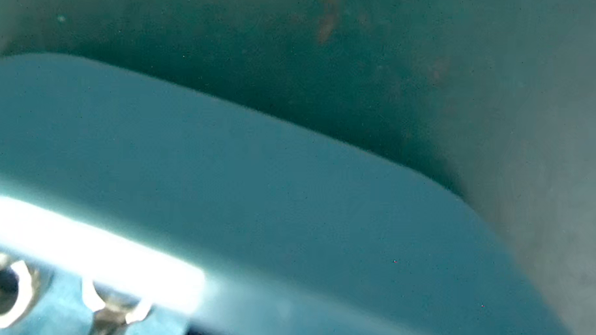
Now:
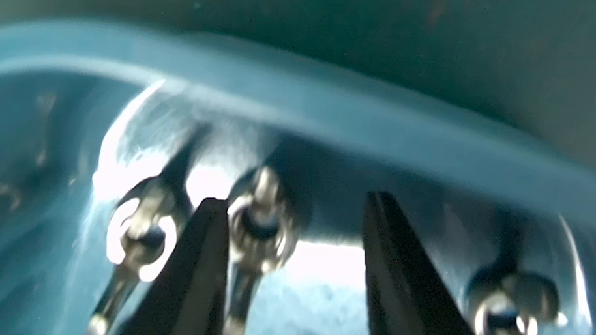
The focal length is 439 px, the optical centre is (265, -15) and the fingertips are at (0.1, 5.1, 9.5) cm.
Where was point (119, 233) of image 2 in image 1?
out of view
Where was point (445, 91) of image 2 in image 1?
[333, 121]
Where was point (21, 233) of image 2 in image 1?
out of view
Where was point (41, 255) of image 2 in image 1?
out of view
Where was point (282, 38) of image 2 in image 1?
[154, 59]
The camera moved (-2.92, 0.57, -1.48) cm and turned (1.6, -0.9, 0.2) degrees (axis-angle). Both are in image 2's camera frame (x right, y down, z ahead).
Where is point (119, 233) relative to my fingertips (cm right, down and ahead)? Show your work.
Same point in image 1: out of view, so can't triangulate
Estimated depth ~ 11.6 cm
Right of the camera ~ -3.9 cm
Down from the camera ~ 6.1 cm
From the fingertips = (right, down, depth) - fingertips = (-3.9, 6.1, 11.6) - (0.1, 5.1, 9.5) = (-4.0, 1.0, 2.1) cm
Is that point where the fingertips would close? no
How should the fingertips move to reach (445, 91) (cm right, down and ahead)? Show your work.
Same point in image 1: (333, 121)
Lens distortion: small
Corrected for the turn = (333, 121) rotated by (-1.6, 0.9, -0.2) degrees = (341, 135)
Parallax in x = 341 - 445 = -104 px
Pixels from centre = 341 - 265 = 76 px
Depth = (focal length * move right - pixels from centre * move ahead) / parallax = (439 * (-2.92) - 76 * (-1.48)) / (-104) = (-1281.88 - (-112.48)) / (-104) = -1169.4 / (-104) = 11.2 cm
Right of the camera ~ 4.6 cm
Down from the camera ~ 2.5 cm
From the fingertips = (right, down, depth) - fingertips = (4.6, 2.5, 11.2) - (0.1, 5.1, 9.5) = (4.5, -2.6, 1.7) cm
Is that point where the fingertips would close? no
